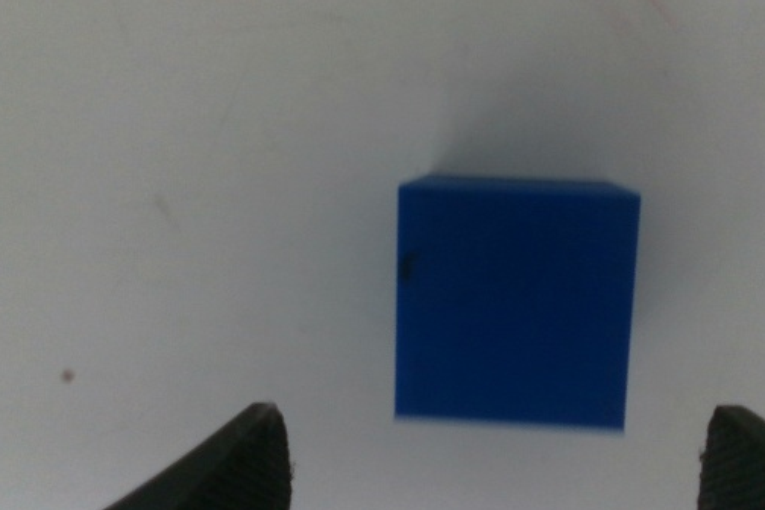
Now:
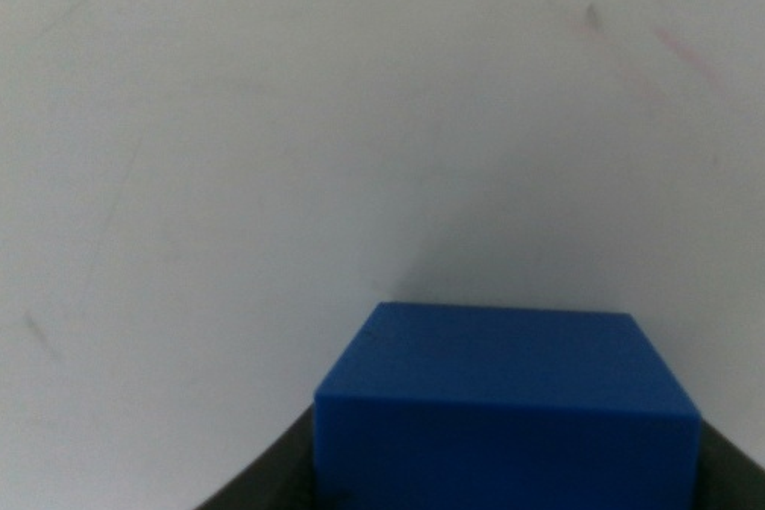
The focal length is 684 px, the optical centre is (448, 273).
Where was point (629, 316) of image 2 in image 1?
[607, 183]
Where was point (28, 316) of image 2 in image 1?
[158, 196]
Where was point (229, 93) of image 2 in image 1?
[314, 24]
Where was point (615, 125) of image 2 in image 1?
[595, 42]
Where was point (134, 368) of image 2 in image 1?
[237, 235]
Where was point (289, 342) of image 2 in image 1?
[354, 212]
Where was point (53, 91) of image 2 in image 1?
[184, 24]
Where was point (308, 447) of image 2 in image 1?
on the gripper
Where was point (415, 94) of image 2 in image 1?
[450, 22]
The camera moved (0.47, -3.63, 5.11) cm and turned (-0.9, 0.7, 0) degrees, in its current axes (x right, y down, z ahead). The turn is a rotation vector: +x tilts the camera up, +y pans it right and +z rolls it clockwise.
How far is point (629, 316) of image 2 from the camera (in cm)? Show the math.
Same point in image 1: (607, 183)
Lens distortion: small
Without the rotation = (607, 183) rotated by (0.9, -0.7, 0) degrees = (599, 172)
Shift in y = 172 − 316 = -144 px
Pixels from centre = 172 − 273 = -101 px
Depth = (focal length × move down − pixels from centre × move ahead) / shift = (684 × (-3.63) − (-101) × 5.11) / (-144) = (-2482.92 − (-516.11)) / (-144) = -1966.81 / (-144) = 13.7 cm
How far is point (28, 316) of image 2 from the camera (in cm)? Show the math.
Same point in image 1: (158, 196)
Lens distortion: small
Without the rotation = (158, 196) rotated by (0.9, -0.7, 0) degrees = (148, 185)
Shift in y = 185 − 316 = -131 px
Pixels from centre = 185 − 273 = -88 px
Depth = (focal length × move down − pixels from centre × move ahead) / shift = (684 × (-3.63) − (-88) × 5.11) / (-131) = (-2482.92 − (-449.68)) / (-131) = -2033.24 / (-131) = 15.5 cm
